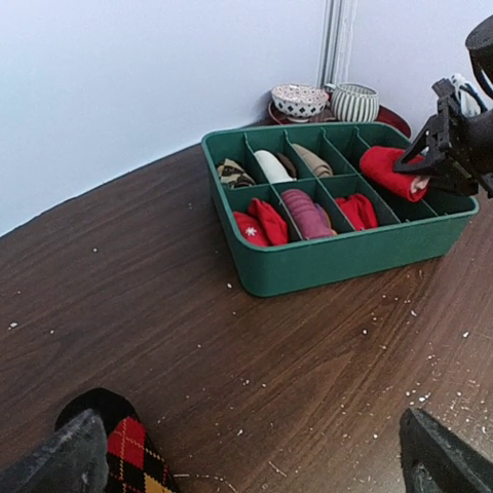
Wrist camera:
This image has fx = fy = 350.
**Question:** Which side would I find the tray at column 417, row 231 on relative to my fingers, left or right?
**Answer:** From what I can see, right.

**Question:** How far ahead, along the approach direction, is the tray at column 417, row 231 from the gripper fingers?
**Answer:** Approx. 0.261 m.

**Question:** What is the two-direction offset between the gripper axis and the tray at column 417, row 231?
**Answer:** It's 0.175 m right and 0.033 m down in the gripper's frame.

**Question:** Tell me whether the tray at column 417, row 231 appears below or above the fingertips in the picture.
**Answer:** The tray at column 417, row 231 appears above the fingertips in the picture.

